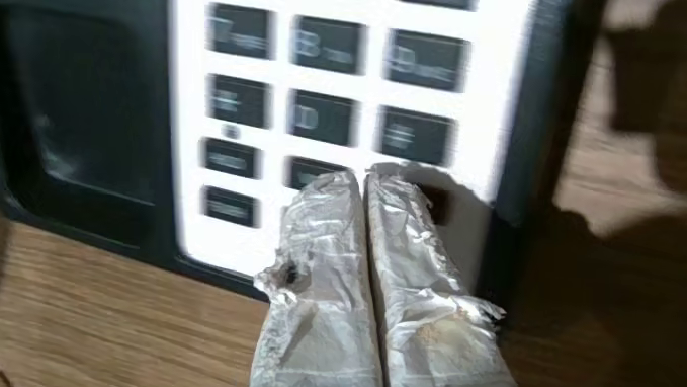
1. I'd like the distance from the camera to the keys near (326, 45). Roughly is fine.
Its depth is about 13 cm.
2. Depth to the spot at (591, 313), please. Roughly is fine.
I'd estimate 16 cm.
3. What distance separates the spot at (237, 126) from the camera? Roughly is fine.
Somewhere near 15 cm.
4. What's the length of the vector from the spot at (11, 93) to the keys near (326, 45)? Roughly is fine.
10 cm
5. Quick check: how far is the spot at (591, 313) from the spot at (132, 77)? Roughly is fine.
I get 13 cm.
6. Give me the depth of the spot at (132, 77). Roughly is fine.
The camera is 16 cm from the spot at (132, 77).
7. I'd like the distance from the camera to the spot at (568, 100). Roughly is fine.
Roughly 15 cm from the viewpoint.
